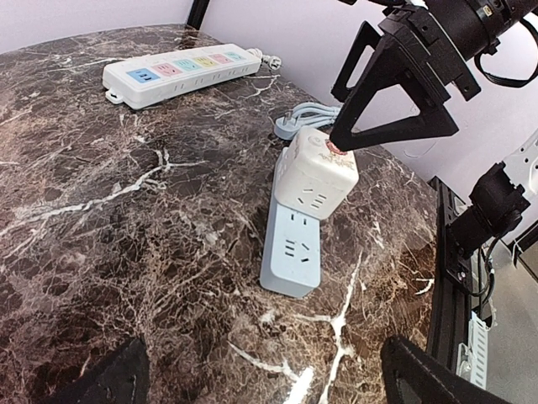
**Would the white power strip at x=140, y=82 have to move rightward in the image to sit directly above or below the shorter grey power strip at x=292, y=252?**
Yes

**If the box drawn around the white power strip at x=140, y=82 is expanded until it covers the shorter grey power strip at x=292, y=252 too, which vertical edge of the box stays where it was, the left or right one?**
Left

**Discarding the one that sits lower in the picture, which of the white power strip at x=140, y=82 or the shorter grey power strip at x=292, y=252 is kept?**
The white power strip

